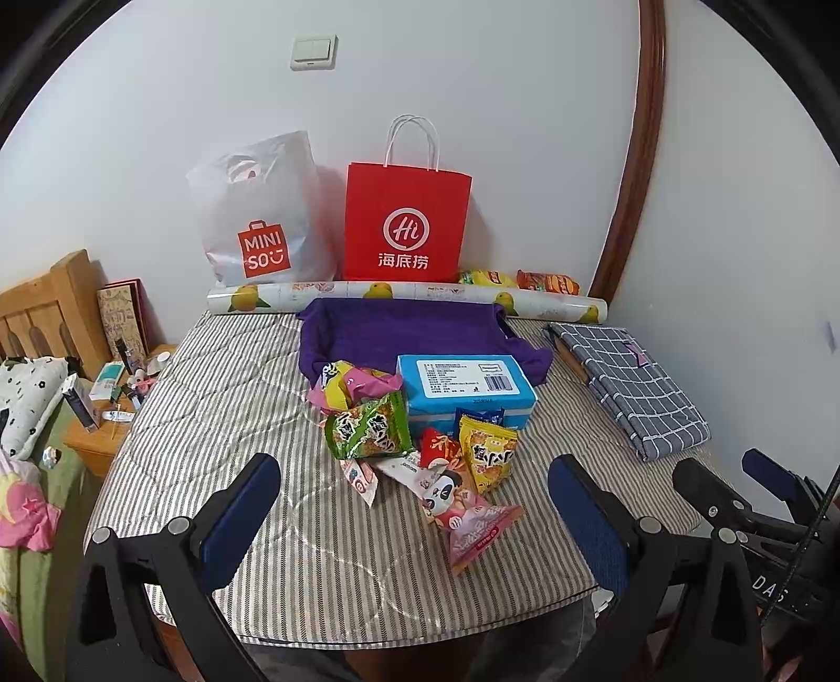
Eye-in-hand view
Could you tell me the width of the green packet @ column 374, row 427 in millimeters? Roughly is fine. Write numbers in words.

forty-seven millimetres

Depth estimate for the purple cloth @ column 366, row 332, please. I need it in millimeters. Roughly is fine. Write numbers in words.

five hundred thirty millimetres

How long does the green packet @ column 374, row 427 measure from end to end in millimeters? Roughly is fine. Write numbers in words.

seventy-seven millimetres

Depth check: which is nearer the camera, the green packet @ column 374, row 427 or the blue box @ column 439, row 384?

the green packet

